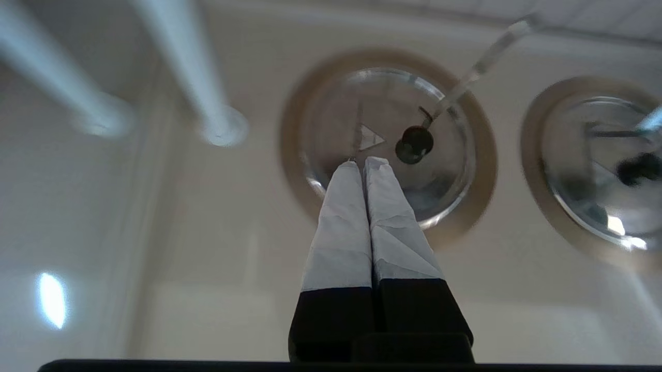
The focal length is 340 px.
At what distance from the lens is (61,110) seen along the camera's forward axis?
46.2cm

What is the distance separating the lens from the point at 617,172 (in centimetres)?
49.5

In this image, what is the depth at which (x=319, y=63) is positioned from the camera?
1.736 ft

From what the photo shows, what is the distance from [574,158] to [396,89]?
287mm

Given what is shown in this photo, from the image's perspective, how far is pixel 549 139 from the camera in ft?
1.68

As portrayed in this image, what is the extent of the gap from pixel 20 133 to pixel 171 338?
34.0 cm

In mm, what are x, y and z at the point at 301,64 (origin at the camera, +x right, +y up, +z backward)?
(-47, 199, -526)

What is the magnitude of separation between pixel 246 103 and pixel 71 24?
0.28m

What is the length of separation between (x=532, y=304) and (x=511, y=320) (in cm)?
3.8

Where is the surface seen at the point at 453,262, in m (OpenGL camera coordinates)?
(0.159, -0.093, -0.435)

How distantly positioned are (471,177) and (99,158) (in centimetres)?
51.3

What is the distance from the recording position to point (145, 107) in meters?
0.48

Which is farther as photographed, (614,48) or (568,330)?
(614,48)

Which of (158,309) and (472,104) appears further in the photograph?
(472,104)

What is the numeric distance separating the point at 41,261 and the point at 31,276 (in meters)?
0.02

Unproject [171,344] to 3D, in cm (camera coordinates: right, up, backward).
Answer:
(-17.9, -17.2, -37.3)

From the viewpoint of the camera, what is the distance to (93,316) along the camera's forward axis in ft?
1.24

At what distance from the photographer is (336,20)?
1.819 feet

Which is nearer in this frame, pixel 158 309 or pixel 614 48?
pixel 158 309

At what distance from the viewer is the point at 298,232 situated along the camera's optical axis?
1.412ft

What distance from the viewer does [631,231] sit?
463 mm
